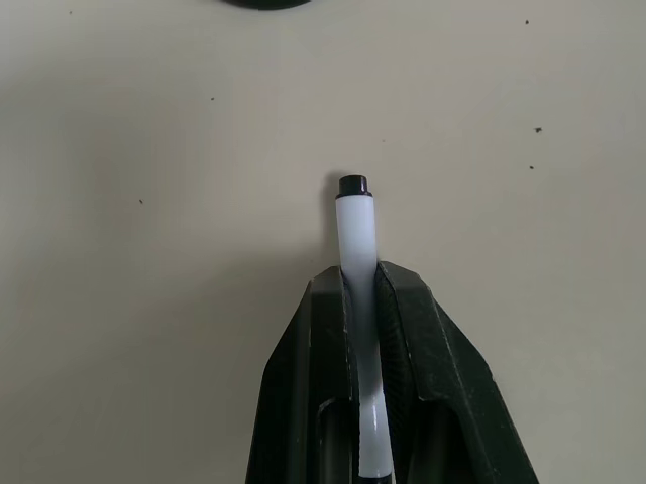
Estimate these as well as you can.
Prompt: the white marker at <358, 237> further than 6.7 centimeters from cam
Response: yes

Prompt: the spot at <515, 365> further than 20 centimeters from cam
Response: no

Prompt: the spot at <279, 190> further than 20 centimeters from cam
Response: no

Prompt: the spot at <348, 89> further than 4 centimeters from cam
Response: yes

